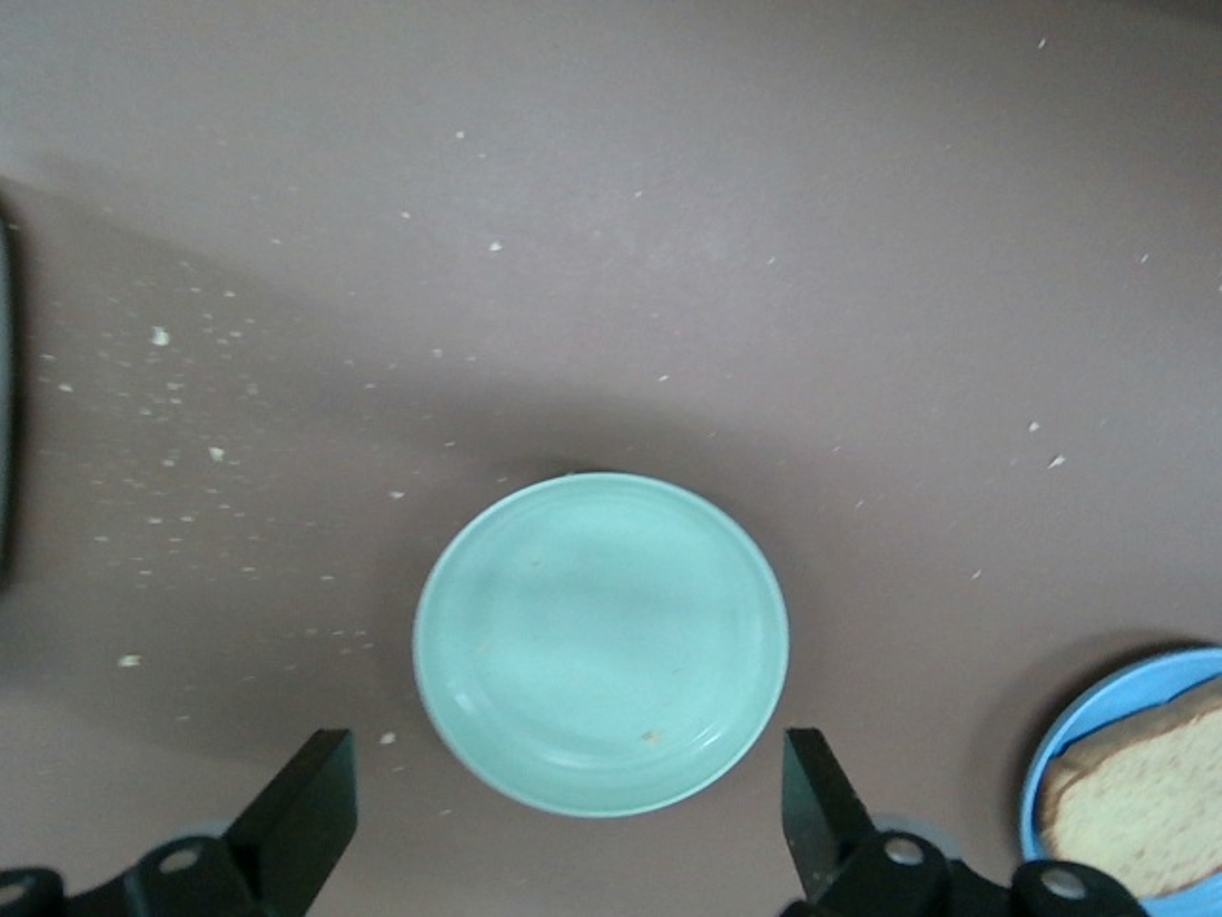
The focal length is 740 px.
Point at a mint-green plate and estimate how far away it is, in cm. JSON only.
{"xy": [600, 648], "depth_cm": 42.0}
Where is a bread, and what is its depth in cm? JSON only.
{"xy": [1131, 797], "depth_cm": 43.1}
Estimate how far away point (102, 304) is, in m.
0.38
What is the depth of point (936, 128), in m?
0.37
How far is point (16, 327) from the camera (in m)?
0.38
